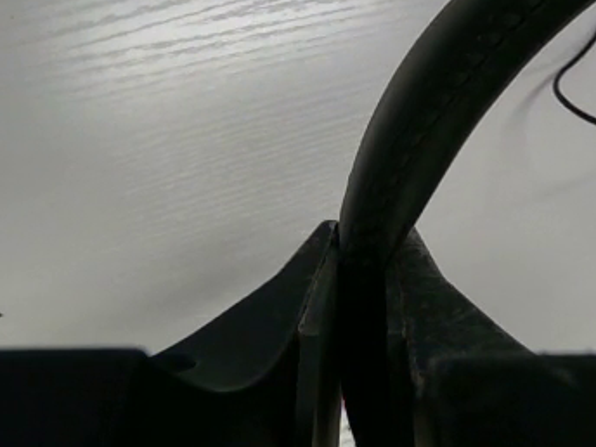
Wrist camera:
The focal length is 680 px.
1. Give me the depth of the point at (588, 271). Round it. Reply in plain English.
The camera is separated from the point at (588, 271) by 15 in.
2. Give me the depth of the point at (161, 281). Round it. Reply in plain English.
The camera is separated from the point at (161, 281) by 12 in.
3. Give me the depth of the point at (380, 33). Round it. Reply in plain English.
The camera is separated from the point at (380, 33) by 13 in.
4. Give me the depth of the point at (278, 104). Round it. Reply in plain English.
The camera is separated from the point at (278, 104) by 12 in.
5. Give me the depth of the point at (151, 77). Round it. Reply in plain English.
The camera is separated from the point at (151, 77) by 12 in.
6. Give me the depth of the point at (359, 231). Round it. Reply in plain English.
The camera is separated from the point at (359, 231) by 4 in.
